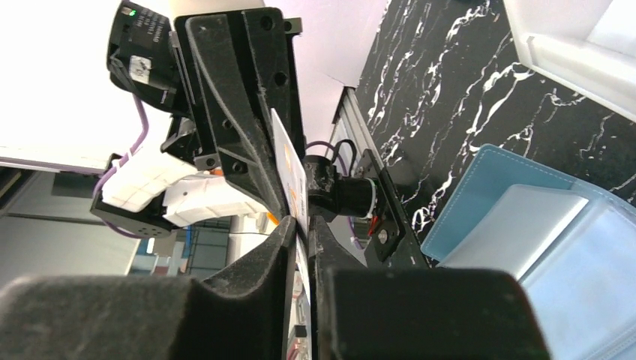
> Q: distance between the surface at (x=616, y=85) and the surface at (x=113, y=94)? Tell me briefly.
Roughly 778 millimeters in a straight line.
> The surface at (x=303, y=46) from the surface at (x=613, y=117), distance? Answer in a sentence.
That's roughly 535 millimeters.
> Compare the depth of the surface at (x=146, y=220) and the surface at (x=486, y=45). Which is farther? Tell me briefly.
Probably the surface at (x=146, y=220).
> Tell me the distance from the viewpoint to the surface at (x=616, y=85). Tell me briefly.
Depth: 164 millimeters.
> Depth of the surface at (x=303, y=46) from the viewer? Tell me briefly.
636 millimeters.
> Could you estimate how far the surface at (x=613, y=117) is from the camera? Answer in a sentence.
The surface at (x=613, y=117) sits about 202 millimeters away.
